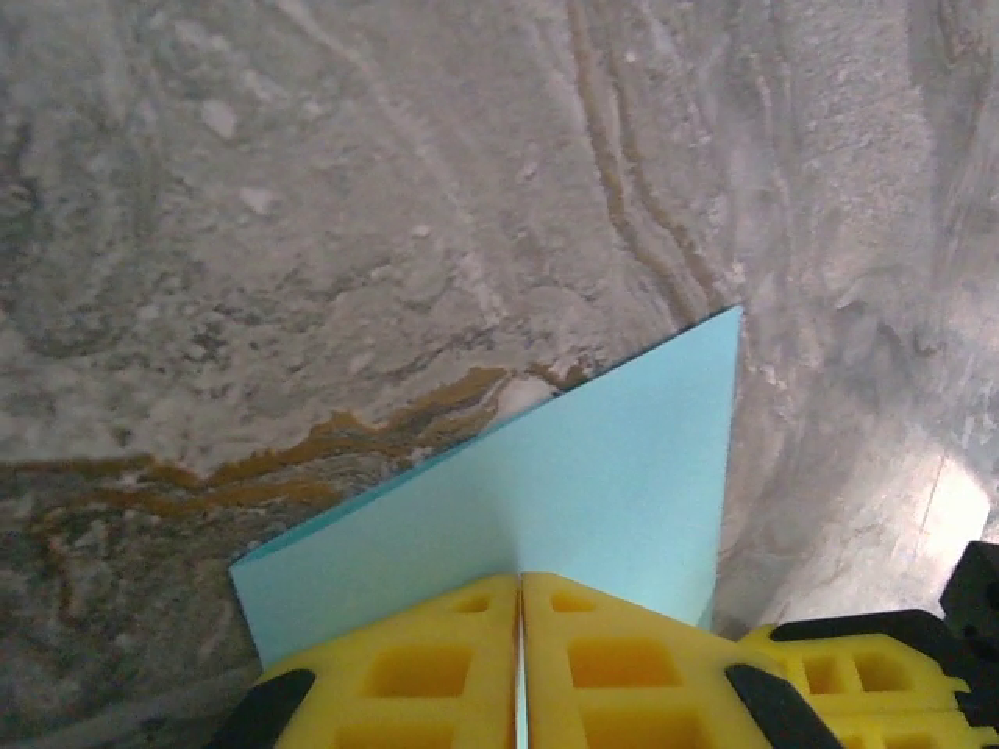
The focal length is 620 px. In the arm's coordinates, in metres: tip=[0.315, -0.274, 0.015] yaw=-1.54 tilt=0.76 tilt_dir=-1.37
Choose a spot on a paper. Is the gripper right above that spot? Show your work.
Paper: pixel (595, 486)
Going straight down, the gripper lands at: (510, 601)
Offset right in the image ≈ 0.018 m
Offset up in the image ≈ 0.013 m
Image right, in the arm's axes = (cos(yaw), sin(yaw)) = (cos(-1.54), sin(-1.54)) = (0.031, -1.000)
Image up, in the arm's axes = (-sin(yaw), cos(yaw)) = (1.000, 0.031)
Move = offset right × image right + offset up × image up = 0.018 × (0.031, -1.000) + 0.013 × (1.000, 0.031) = (0.014, -0.018) m
New position = tip + move = (0.315, -0.274) + (0.014, -0.018) = (0.329, -0.292) m
Distance to move = √(0.014² + (-0.018)²) = 0.023 m
Lined up (within 0.02 m)? 0.023 ≥ 0.02, so no
